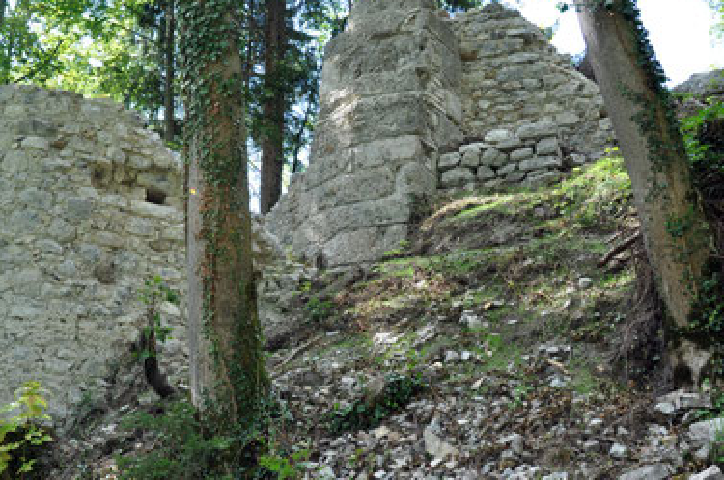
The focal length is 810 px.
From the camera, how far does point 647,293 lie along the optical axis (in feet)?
14.8

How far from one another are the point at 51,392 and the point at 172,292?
126 centimetres

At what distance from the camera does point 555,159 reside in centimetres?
858

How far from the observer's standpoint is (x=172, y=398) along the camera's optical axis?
599 cm

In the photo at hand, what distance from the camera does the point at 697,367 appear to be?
13.2 feet

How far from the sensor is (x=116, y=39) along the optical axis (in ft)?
51.1

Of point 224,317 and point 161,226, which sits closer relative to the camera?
point 224,317

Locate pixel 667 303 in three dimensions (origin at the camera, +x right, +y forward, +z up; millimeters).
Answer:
(1544, 4265, -328)

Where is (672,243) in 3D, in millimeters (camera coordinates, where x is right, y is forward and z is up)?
(1572, 4273, -23)

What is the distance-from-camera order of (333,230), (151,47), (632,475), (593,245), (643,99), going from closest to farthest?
1. (632,475)
2. (643,99)
3. (593,245)
4. (333,230)
5. (151,47)

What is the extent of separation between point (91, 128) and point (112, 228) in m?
0.95

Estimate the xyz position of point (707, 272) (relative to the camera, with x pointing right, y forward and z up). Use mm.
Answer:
(1726, 4232, -168)

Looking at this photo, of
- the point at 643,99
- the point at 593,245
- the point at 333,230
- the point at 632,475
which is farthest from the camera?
the point at 333,230

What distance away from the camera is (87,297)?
643 cm

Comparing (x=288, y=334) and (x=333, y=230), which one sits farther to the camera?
(x=333, y=230)

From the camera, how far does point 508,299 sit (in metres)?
5.83

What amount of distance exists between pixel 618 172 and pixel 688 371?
342 cm

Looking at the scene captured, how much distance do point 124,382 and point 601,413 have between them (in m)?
3.77

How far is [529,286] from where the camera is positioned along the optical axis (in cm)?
593

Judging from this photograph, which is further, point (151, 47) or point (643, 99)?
point (151, 47)

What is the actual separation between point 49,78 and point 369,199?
8792 millimetres

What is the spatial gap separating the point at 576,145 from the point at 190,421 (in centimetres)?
581

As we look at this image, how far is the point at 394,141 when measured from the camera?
8.71 m
